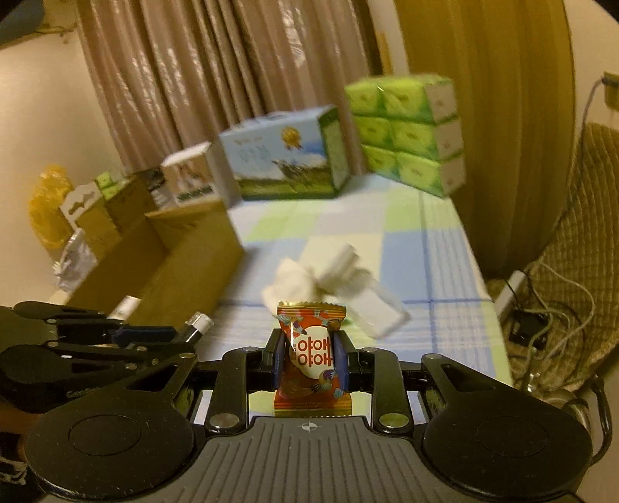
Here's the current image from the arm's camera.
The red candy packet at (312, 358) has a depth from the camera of 0.13 m.
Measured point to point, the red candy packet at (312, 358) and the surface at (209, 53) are 1.69 m apart.
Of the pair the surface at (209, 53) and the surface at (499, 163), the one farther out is the surface at (209, 53).
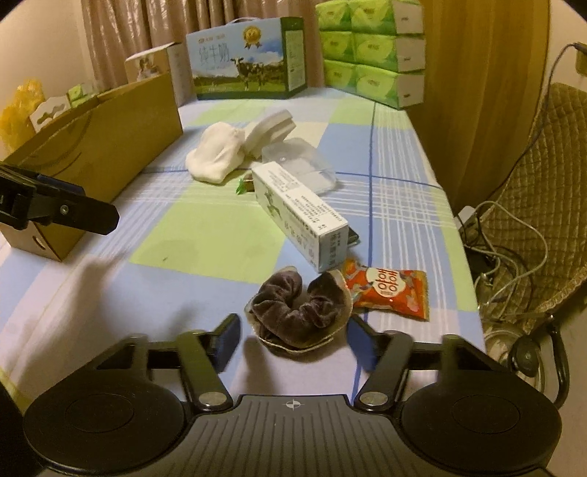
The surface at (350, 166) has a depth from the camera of 0.33 m.
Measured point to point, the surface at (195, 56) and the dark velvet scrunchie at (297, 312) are 0.71 m apart.
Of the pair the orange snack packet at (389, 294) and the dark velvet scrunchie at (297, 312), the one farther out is the orange snack packet.
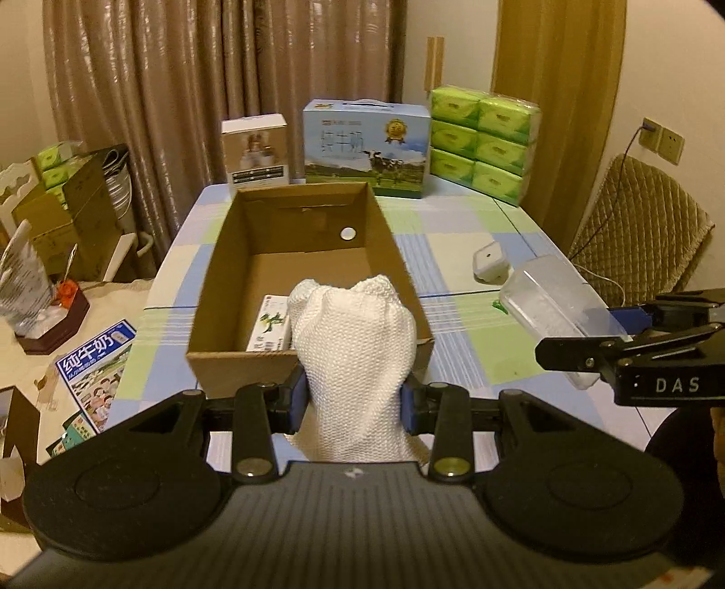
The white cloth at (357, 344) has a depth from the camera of 0.13 m.
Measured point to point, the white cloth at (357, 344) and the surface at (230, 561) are 0.10 m apart.
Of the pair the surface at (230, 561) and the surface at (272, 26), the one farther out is the surface at (272, 26).
